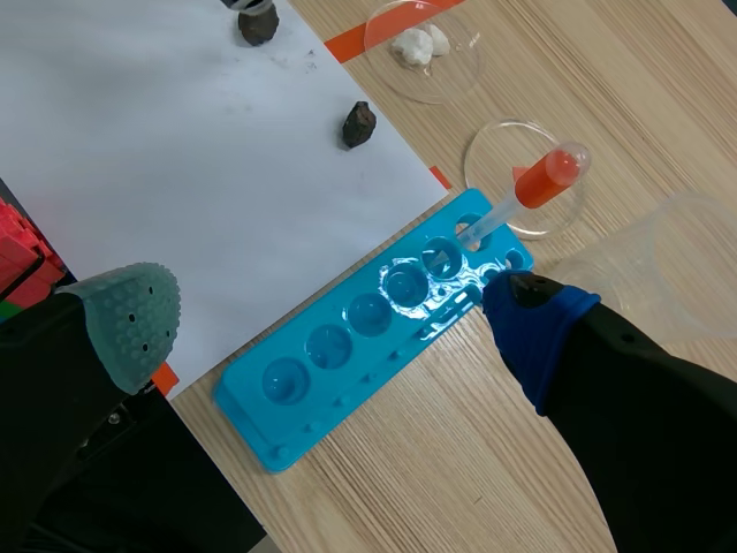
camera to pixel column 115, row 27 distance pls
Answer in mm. 279 mm
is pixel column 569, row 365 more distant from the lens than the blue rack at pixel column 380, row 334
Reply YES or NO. NO
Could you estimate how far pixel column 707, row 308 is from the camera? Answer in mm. 340 mm
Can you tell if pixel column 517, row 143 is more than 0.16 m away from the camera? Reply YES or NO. YES
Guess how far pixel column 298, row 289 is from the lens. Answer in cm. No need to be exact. 26 cm
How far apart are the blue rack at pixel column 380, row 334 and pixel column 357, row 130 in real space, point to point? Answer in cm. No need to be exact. 15 cm
